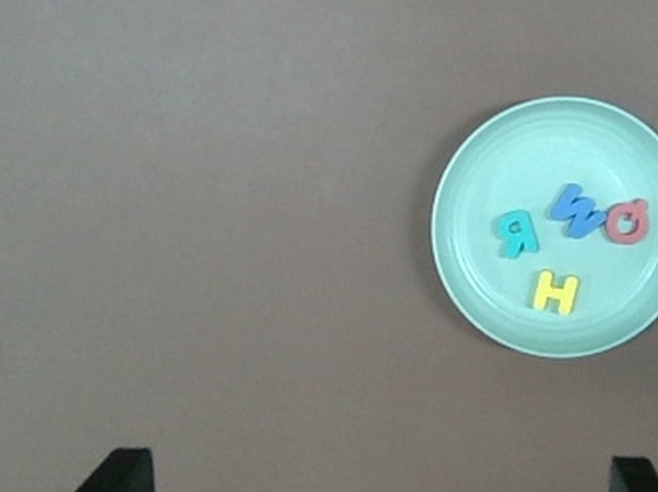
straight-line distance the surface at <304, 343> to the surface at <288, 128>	17.4 centimetres
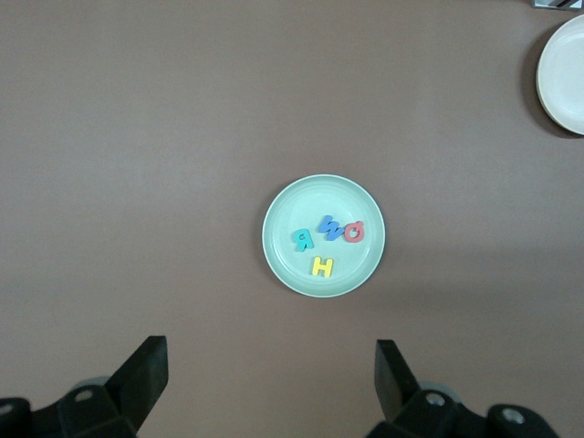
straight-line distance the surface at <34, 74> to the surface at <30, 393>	52.6 centimetres
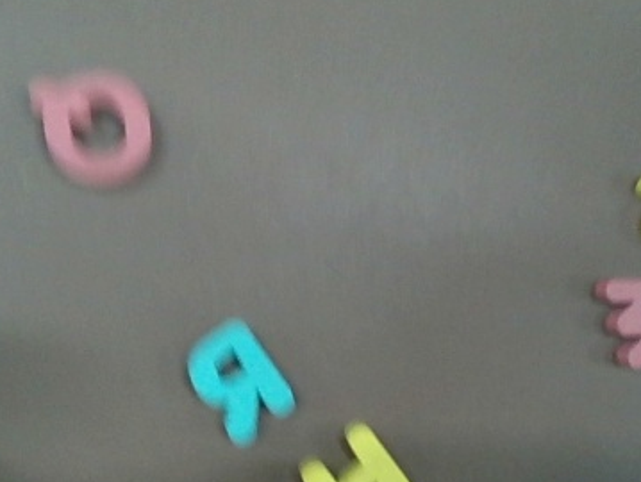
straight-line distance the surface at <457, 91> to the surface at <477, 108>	1.0 centimetres
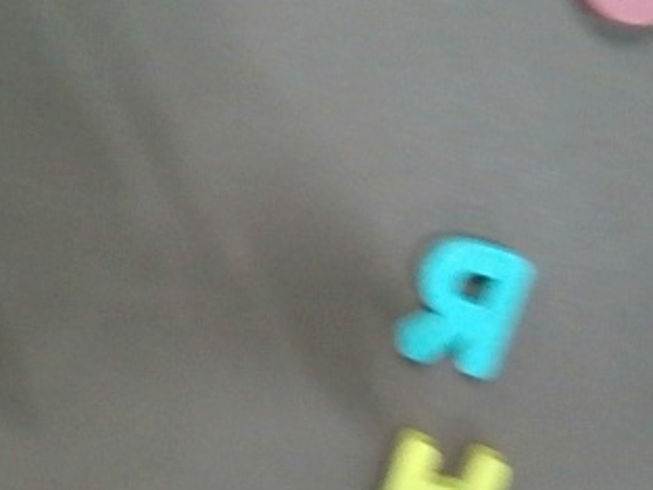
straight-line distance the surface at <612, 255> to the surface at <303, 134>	8.7 centimetres
